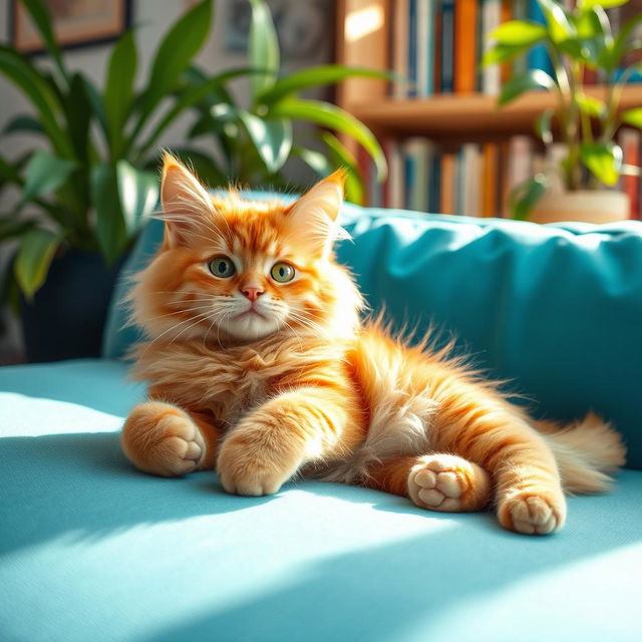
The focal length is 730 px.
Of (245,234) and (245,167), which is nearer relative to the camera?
(245,234)

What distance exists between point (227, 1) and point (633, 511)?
2.49m

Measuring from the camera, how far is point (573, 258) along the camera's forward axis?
1.11 m

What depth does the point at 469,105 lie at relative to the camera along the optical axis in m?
2.10

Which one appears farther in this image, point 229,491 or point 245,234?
point 245,234

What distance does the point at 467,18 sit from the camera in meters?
2.24

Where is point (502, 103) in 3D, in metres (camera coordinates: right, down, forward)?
(0.45, -0.53, 1.79)

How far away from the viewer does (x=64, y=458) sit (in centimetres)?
87

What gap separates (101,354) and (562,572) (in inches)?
65.1

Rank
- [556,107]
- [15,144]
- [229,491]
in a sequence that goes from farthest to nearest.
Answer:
[15,144] > [556,107] > [229,491]

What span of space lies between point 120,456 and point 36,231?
147cm

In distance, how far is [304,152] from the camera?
2.25m

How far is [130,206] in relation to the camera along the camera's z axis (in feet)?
6.07

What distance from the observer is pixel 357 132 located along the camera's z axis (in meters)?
2.05

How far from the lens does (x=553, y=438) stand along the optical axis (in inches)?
37.5

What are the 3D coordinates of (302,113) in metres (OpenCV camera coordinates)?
(-0.06, -0.62, 2.18)

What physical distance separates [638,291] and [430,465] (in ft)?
1.49

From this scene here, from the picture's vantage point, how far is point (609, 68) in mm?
1770

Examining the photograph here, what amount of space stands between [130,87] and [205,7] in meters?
0.33

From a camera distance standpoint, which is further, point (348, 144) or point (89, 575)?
point (348, 144)

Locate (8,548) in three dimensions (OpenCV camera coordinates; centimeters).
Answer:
(-29, 21, 67)

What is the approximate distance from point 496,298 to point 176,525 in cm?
68

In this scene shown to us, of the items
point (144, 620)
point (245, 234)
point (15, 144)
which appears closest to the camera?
point (144, 620)
